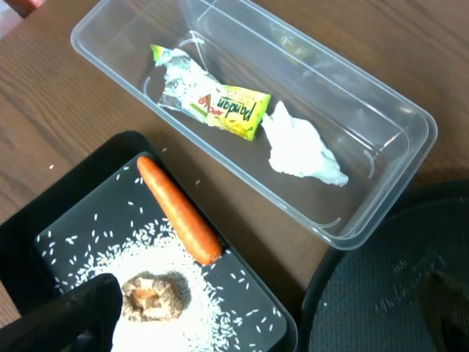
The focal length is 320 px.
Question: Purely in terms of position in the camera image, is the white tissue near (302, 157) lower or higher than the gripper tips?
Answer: higher

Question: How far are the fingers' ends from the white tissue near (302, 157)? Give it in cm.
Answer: 22.8

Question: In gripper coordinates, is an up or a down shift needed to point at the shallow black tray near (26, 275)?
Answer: down

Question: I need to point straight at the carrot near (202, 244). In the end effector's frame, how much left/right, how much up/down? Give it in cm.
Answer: 6.6 to the left; 12.3 down

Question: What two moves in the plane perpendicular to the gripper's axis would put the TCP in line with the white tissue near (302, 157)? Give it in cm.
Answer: 3.2 to the right; 5.0 down

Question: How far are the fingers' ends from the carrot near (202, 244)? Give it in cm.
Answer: 22.5

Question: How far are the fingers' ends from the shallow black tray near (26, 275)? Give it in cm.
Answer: 34.5

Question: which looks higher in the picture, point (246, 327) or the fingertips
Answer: the fingertips

